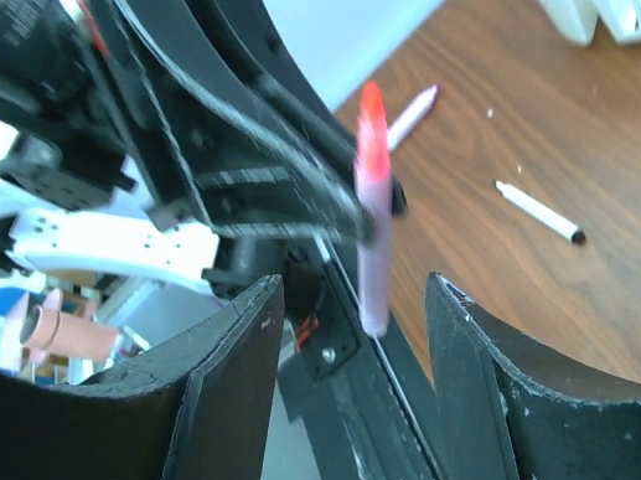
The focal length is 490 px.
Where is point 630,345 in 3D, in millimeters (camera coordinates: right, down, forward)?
(234, 80, 351)

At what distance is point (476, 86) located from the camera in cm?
55.5

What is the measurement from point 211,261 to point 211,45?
322 millimetres

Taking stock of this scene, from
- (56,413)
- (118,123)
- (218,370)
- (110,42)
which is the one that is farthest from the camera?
(118,123)

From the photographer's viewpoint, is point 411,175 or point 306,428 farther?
point 411,175

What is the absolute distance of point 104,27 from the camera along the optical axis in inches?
6.80

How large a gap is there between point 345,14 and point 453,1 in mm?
149

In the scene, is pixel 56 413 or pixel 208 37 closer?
pixel 56 413

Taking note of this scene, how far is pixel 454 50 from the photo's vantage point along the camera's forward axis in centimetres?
60.4

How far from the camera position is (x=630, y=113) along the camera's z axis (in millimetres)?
417

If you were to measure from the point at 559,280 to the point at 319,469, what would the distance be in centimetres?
29.6

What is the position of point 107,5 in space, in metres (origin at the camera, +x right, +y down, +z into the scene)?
(-0.074, -0.081, 0.171)

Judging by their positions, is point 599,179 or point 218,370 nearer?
point 218,370

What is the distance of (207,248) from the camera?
489 millimetres

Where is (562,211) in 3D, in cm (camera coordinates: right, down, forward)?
(22.0, -2.6, 42.6)

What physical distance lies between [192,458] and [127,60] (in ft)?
0.501

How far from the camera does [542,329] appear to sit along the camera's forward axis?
1.314 ft

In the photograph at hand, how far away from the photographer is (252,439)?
0.108 m

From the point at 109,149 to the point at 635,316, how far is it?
1.269 feet

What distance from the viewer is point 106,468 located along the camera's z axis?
0.055 metres

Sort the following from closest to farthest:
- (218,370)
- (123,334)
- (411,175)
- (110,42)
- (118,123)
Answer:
(218,370), (110,42), (118,123), (411,175), (123,334)

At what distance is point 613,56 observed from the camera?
450 millimetres

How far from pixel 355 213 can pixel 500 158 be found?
39.0 cm
